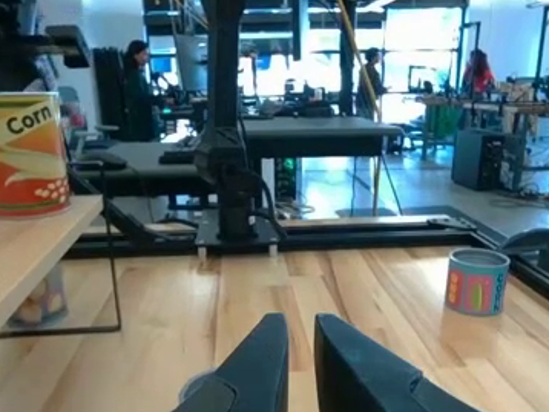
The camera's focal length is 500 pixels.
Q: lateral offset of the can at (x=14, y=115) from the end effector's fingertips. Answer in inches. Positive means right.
-8.0
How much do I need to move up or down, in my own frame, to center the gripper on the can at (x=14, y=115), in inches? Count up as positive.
0.6
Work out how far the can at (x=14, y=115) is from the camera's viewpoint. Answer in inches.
15.0
